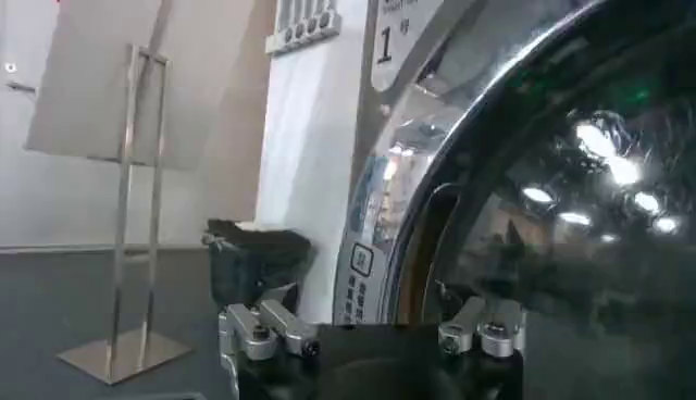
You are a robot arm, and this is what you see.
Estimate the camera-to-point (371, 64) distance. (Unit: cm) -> Around 37.3 cm.
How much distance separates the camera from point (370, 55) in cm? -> Roughly 37.4 cm.
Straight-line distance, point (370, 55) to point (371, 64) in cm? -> ~1.0 cm
